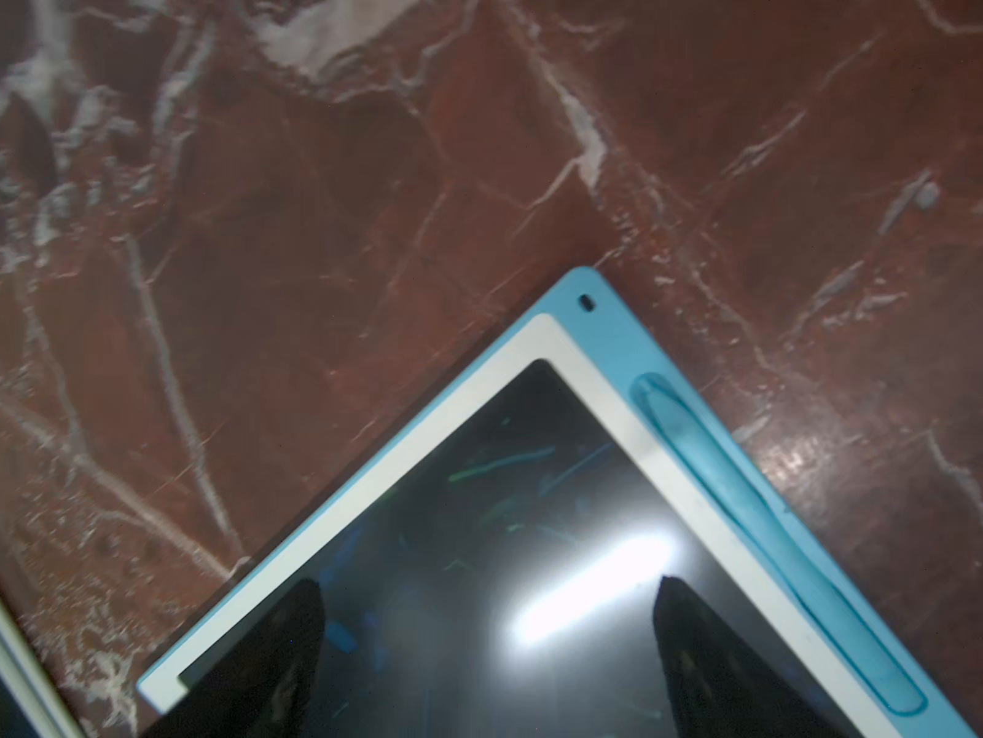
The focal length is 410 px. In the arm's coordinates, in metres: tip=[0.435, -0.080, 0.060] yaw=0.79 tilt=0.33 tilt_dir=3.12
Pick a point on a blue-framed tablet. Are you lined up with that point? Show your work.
Blue-framed tablet: pixel (567, 485)
Going straight down, the gripper lands at: (518, 500)
Gap right in the image ~ 0.016 m
Gap up in the image ~ 0.007 m
Image right, in the arm's axes = (cos(yaw), sin(yaw)) = (cos(0.79), sin(0.79)) = (0.704, 0.710)
Image up, in the arm's axes = (-sin(yaw), cos(yaw)) = (-0.710, 0.704)
Move = gap right * image right + gap up * image up = 0.016 * (0.704, 0.710) + 0.007 * (-0.710, 0.704) = (0.006, 0.016) m
New position = tip + move = (0.435, -0.080) + (0.006, 0.016) = (0.441, -0.064) m
Length of the move = sqrt(0.006**2 + 0.016**2) = 0.017 m
Lined up (within 0.02 m)? 0.017 < 0.02, so yes
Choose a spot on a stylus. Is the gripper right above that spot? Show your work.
Stylus: pixel (674, 421)
Going straight down, the gripper lands at: (518, 500)
Gap right in the image ~ 0.044 m
Gap up in the image ~ 0.029 m
Image right, in the arm's axes = (cos(yaw), sin(yaw)) = (cos(0.79), sin(0.79)) = (0.704, 0.710)
Image up, in the arm's axes = (-sin(yaw), cos(yaw)) = (-0.710, 0.704)
Move = gap right * image right + gap up * image up = 0.044 * (0.704, 0.710) + 0.029 * (-0.710, 0.704) = (0.010, 0.052) m
New position = tip + move = (0.435, -0.080) + (0.010, 0.052) = (0.445, -0.028) m
Length of the move = sqrt(0.010**2 + 0.052**2) = 0.053 m
Lined up (within 0.02 m)? 0.053 >= 0.02, so no
